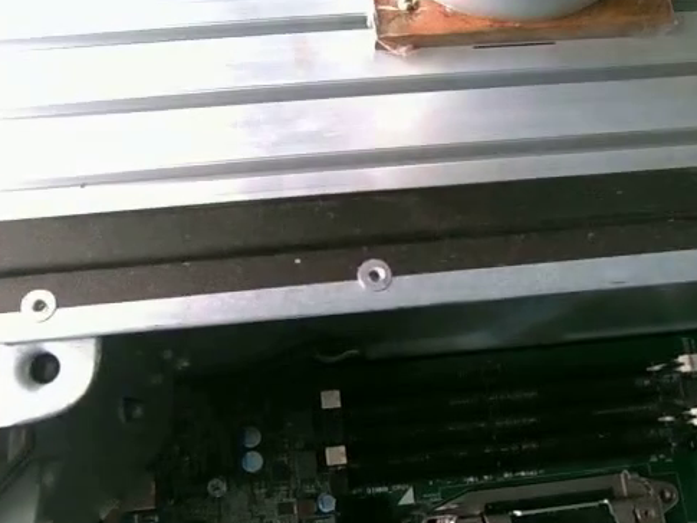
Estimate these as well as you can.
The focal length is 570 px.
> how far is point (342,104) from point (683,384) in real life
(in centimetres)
19.5 cm
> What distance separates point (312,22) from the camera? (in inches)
11.9 in
